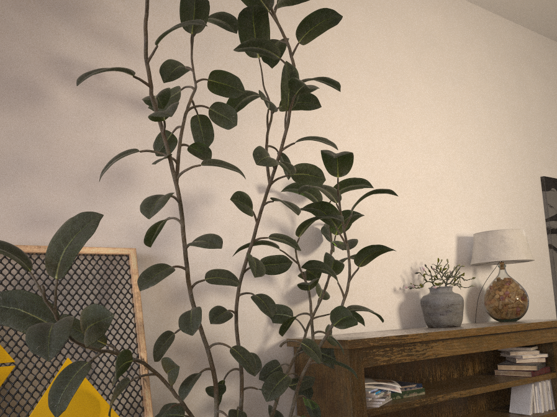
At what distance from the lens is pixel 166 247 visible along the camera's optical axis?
2.45 metres

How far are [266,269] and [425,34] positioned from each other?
244 cm

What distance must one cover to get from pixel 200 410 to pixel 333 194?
1.12 meters

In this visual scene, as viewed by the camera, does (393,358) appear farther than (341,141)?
No

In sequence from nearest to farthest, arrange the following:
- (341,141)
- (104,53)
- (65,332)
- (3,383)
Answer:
(65,332)
(3,383)
(104,53)
(341,141)

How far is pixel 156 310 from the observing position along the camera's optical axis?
237 cm

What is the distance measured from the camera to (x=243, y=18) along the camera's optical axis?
87.8 inches

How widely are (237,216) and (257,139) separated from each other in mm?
437

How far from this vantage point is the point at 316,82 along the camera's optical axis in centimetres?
318

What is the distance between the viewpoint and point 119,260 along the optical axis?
7.35 feet

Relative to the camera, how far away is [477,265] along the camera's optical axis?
3.73 metres

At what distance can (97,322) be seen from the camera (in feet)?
5.24

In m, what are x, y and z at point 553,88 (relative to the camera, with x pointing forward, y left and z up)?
(4.81, -2.36, 1.03)

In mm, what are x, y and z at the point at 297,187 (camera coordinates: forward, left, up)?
(2795, -97, 107)

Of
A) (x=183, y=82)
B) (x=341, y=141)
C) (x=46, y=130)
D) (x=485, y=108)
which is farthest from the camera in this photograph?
(x=485, y=108)

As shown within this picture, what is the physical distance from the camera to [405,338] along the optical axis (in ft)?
8.43

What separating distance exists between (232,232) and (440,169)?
67.4 inches

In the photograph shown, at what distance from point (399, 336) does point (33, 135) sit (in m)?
1.82

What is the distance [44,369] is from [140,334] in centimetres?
38

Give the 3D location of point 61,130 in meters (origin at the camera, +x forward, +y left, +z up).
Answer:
(2.27, 0.90, 0.32)

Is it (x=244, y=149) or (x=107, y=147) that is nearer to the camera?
(x=107, y=147)

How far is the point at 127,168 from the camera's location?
241cm

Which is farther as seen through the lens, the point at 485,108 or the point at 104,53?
the point at 485,108
